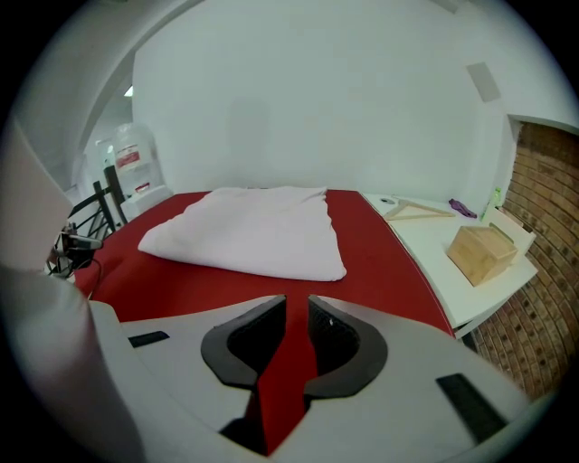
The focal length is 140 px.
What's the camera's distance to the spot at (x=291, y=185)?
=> 0.660 metres
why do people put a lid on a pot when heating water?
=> It traps heat and steam so the water boils sooner.
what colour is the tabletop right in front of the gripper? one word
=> Red
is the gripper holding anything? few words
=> No, nothing
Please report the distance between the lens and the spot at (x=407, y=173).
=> 0.526 metres
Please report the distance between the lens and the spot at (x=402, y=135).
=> 0.447 metres
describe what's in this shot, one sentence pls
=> A gripper faces a red table with a white piece of cloth laid on it, with a white side table holding a wooden block to the right and a brick wall beyond.
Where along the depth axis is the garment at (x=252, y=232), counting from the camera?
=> 0.304 metres
